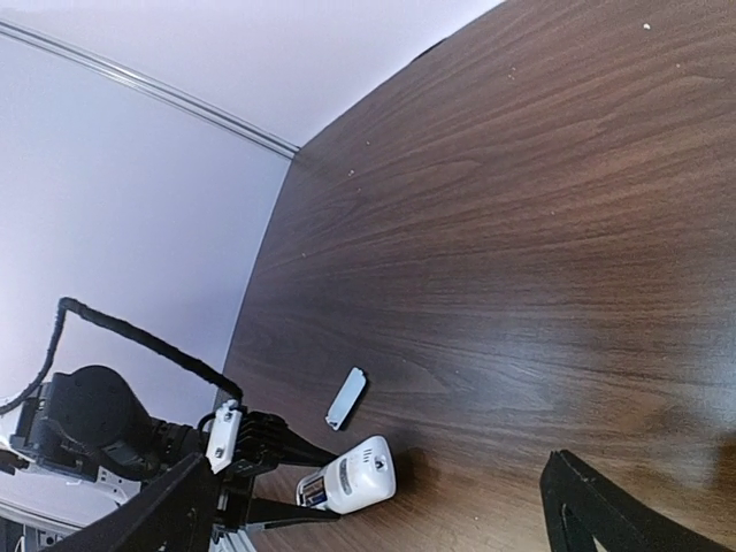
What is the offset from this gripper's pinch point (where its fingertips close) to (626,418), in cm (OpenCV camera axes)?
(12.1, 1.5, 6.1)

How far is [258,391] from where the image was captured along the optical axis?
1.790 ft

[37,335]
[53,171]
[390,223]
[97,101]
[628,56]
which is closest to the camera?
[628,56]

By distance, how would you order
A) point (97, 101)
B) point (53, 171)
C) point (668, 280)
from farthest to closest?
point (97, 101), point (53, 171), point (668, 280)

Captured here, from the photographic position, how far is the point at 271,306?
0.617 meters

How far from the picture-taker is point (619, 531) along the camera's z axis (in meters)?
0.055

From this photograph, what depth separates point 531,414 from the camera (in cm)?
19.9

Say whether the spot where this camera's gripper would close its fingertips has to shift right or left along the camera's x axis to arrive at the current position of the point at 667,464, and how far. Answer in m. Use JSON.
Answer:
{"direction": "right", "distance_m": 0.131}

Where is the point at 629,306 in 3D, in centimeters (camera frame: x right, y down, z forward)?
(13.3, 1.7, 17.2)

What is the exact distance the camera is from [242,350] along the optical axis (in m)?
0.682

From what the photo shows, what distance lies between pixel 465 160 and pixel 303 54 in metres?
0.450

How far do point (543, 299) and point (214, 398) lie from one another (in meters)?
0.764

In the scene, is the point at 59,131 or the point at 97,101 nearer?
the point at 59,131

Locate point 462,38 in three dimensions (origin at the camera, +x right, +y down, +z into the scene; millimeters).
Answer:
(112, -295, 421)

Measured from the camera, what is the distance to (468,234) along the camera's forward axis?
0.298 meters

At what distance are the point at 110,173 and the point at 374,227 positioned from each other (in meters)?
0.652

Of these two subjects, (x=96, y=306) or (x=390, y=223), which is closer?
(x=390, y=223)

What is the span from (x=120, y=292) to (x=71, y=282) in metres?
0.112

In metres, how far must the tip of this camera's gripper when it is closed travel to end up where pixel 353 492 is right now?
0.187

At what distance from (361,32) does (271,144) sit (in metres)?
0.434

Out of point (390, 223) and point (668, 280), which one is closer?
point (668, 280)

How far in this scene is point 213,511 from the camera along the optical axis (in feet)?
0.294

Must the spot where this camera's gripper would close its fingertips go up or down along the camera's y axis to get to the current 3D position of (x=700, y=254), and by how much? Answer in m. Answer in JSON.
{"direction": "up", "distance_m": 0.064}

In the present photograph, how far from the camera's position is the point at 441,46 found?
464 millimetres

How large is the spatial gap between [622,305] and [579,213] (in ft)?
0.225

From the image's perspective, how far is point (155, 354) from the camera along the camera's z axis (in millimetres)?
724

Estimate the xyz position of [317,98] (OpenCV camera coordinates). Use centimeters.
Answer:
(-11.2, -35.3, 72.8)
